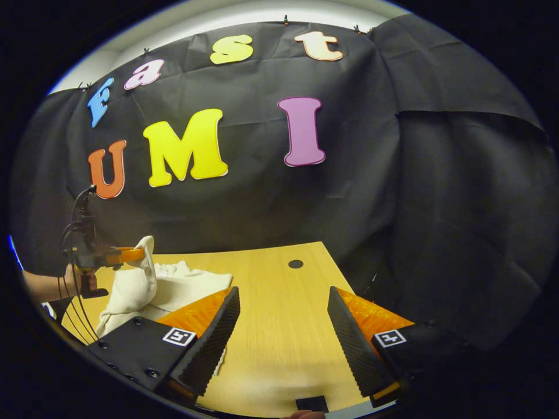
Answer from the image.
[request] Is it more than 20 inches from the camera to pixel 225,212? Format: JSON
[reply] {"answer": true}
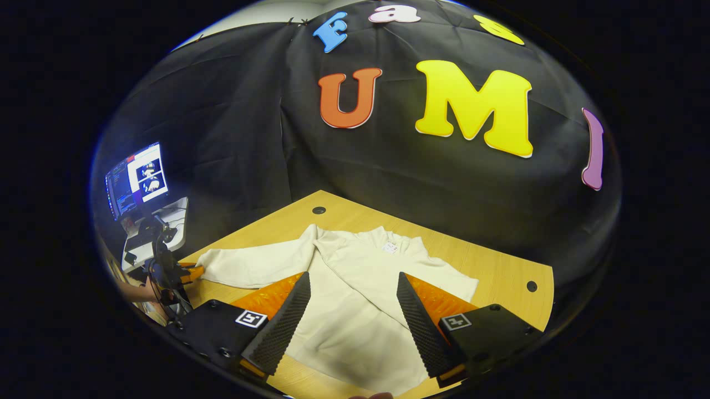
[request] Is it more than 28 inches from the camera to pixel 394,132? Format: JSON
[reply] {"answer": false}
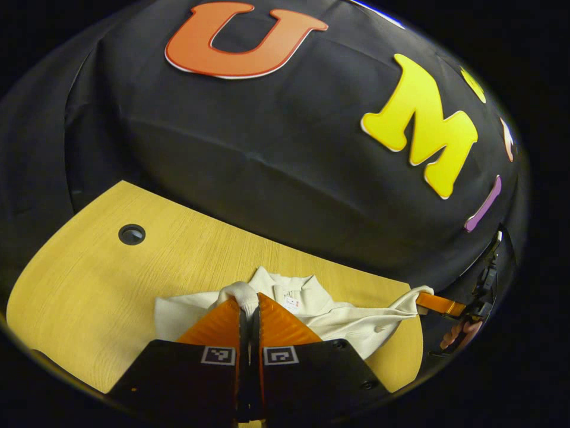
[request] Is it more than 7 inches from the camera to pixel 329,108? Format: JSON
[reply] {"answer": true}
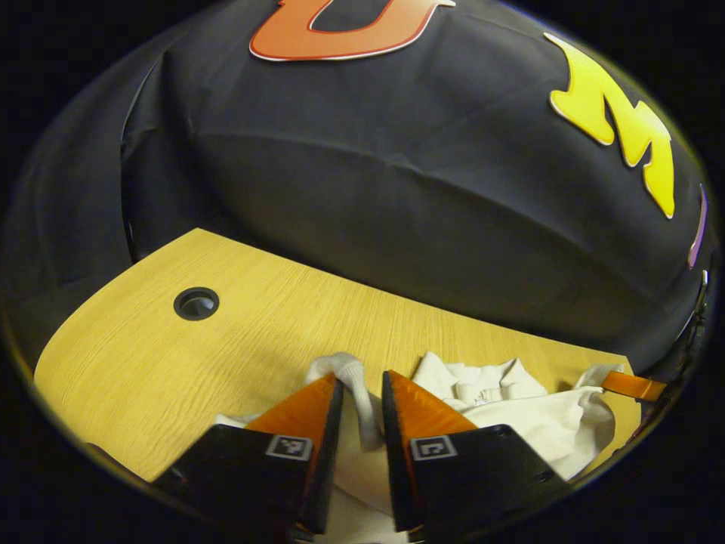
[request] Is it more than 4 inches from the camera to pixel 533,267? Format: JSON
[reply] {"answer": true}
